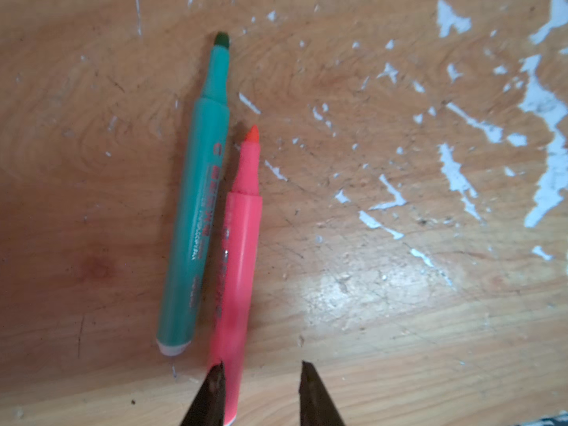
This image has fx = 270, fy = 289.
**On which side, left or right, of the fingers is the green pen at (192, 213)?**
left

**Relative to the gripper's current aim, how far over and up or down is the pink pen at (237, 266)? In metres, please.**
0.007 left, 0.026 up

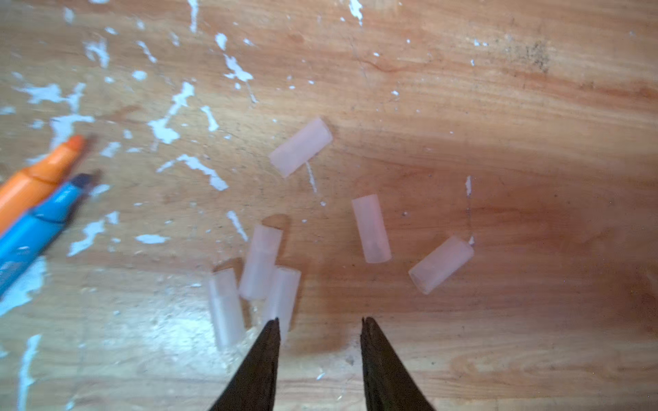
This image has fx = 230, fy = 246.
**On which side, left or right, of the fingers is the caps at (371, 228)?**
right

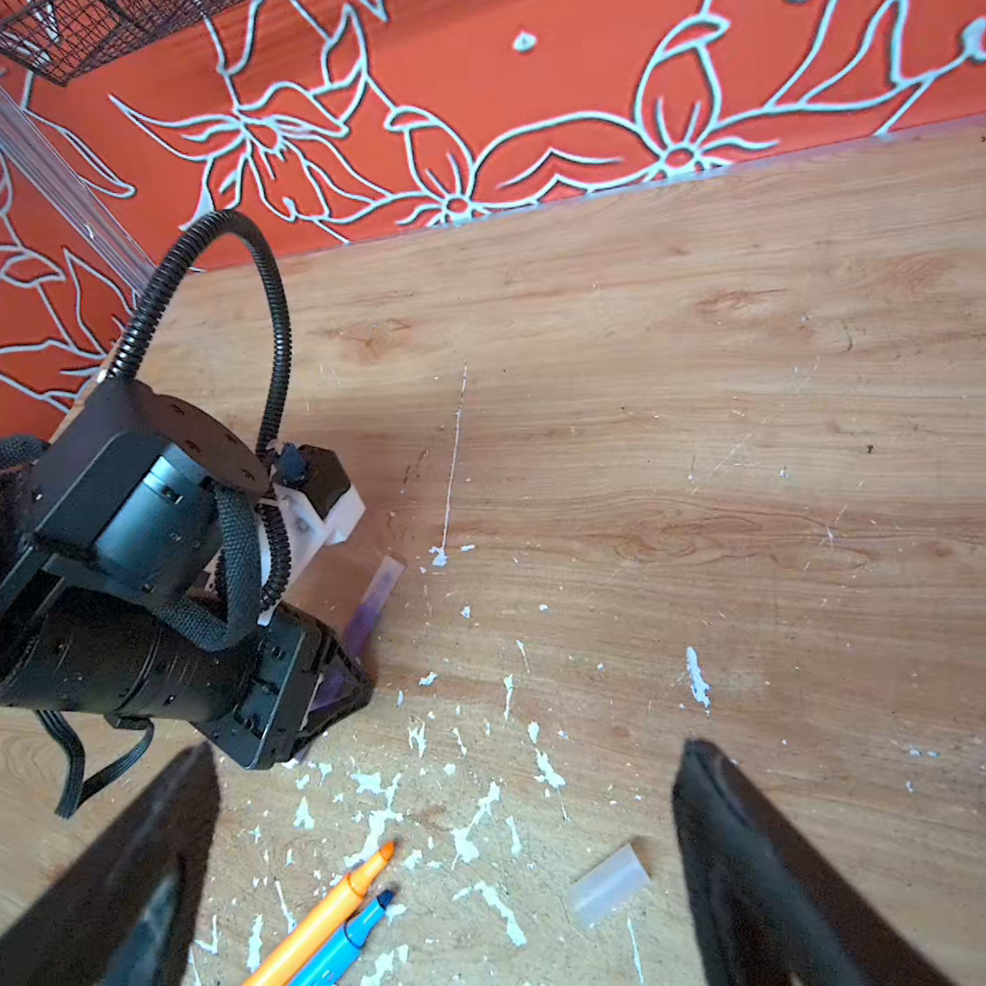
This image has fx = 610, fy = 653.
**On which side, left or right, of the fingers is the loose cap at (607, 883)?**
right

